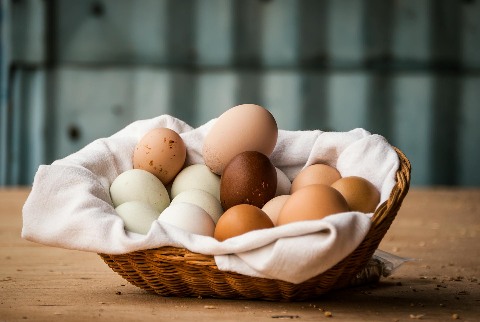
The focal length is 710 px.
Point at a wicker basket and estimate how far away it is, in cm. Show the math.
Pixel: (235, 285)
Edge pixels: (120, 275), (384, 234)
Size in pixels = sqrt((384 - 120)^2 + (275 - 234)^2) = 267 px
Physical size: about 19.7 cm
Depth = focal length * physical size / size in pixels = 710 * 19.7 / 267 = 52.4 cm
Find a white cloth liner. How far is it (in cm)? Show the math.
Pixel: (249, 254)
Edge pixels: (24, 204), (387, 196)
Size in pixels = sqrt((387 - 24)^2 + (204 - 196)^2) = 363 px
Physical size: about 27.2 cm
Depth = focal length * physical size / size in pixels = 710 * 27.2 / 363 = 53.2 cm
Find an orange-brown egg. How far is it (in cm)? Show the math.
Pixel: (312, 204)
Edge pixels: (278, 214), (342, 197)
Size in pixels = sqrt((342 - 278)^2 + (214 - 197)^2) = 66 px
Physical size: about 4.9 cm
Depth = focal length * physical size / size in pixels = 710 * 4.9 / 66 = 52.7 cm
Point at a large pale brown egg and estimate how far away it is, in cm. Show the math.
Pixel: (239, 135)
Edge pixels: (203, 156), (272, 116)
Size in pixels = sqrt((272 - 203)^2 + (156 - 116)^2) = 80 px
Physical size: about 6.9 cm
Depth = focal length * physical size / size in pixels = 710 * 6.9 / 80 = 61.2 cm
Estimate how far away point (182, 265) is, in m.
0.510
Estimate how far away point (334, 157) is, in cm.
61.3
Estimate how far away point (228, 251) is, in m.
0.488
